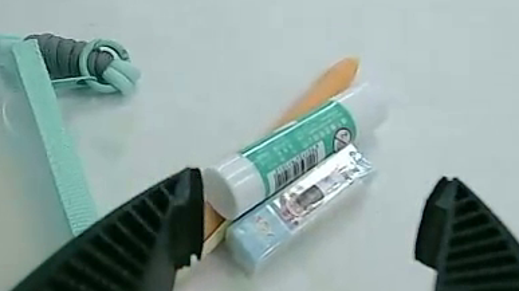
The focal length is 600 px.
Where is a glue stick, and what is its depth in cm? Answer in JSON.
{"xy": [294, 146], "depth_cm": 21.6}
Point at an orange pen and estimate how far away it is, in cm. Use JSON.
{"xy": [321, 89], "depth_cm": 26.2}
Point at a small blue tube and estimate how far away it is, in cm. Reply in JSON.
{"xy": [294, 201], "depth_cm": 20.8}
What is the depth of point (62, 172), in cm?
22.8
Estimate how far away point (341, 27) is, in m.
0.29
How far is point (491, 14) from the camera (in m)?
0.30
